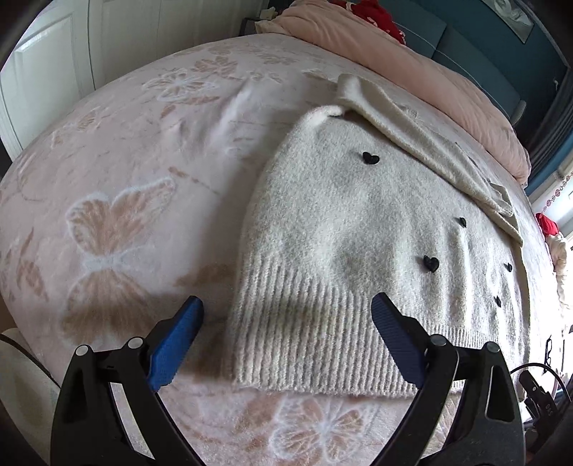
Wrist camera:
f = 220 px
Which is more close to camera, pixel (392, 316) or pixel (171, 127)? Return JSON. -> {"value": "pixel (392, 316)"}
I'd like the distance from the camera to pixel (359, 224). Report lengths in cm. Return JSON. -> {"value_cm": 16.0}
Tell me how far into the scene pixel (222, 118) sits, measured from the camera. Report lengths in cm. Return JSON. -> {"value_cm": 20.5}
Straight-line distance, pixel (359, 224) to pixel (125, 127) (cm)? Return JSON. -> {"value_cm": 25.0}
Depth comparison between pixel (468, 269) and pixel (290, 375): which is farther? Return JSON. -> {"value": "pixel (468, 269)"}
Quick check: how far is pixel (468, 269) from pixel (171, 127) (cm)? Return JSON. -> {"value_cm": 33.9}
